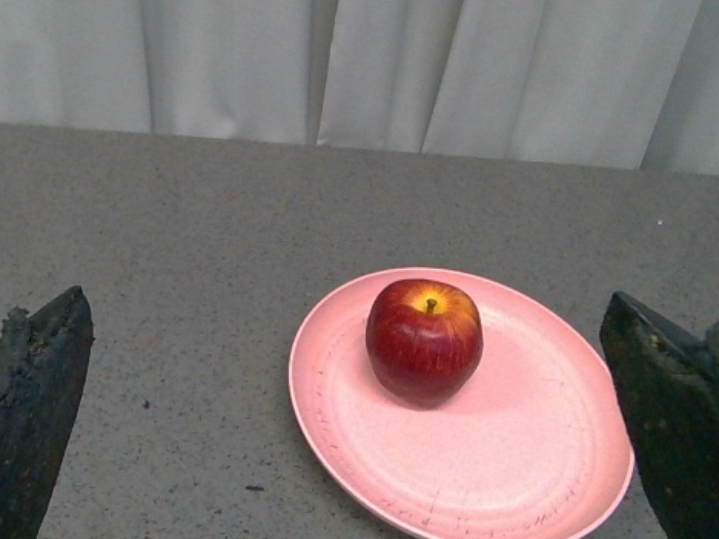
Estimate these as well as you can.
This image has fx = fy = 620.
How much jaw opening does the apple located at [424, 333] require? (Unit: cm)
7.6 centimetres

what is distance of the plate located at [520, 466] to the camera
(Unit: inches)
15.3 inches

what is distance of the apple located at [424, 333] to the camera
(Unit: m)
0.391 metres

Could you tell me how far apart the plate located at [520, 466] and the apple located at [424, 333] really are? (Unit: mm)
104 millimetres

